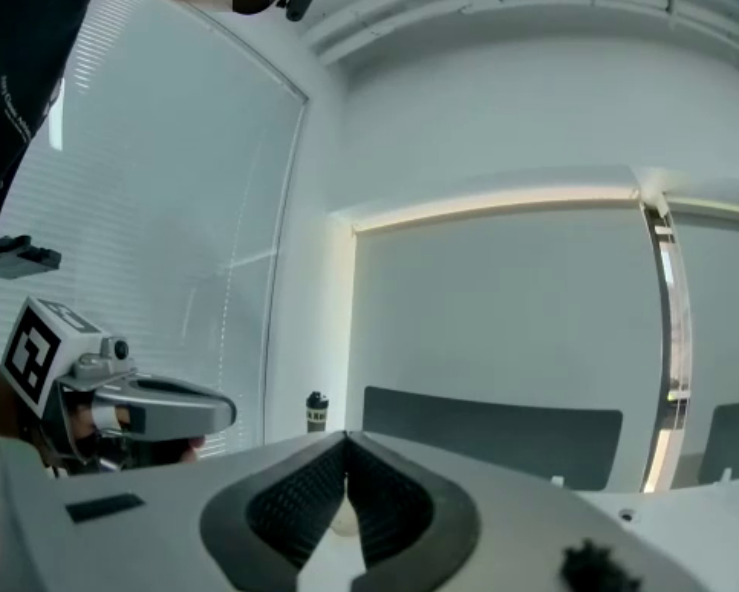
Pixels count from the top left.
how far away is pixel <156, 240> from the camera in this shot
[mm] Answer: The depth is 487 millimetres.
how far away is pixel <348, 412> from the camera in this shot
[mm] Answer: The depth is 998 millimetres.
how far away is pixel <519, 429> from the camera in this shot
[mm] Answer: The depth is 528 millimetres.
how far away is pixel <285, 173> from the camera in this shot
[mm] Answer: The depth is 887 millimetres.
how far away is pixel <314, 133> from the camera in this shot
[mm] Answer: The depth is 1036 millimetres.
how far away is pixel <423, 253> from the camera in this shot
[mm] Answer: The depth is 992 millimetres.
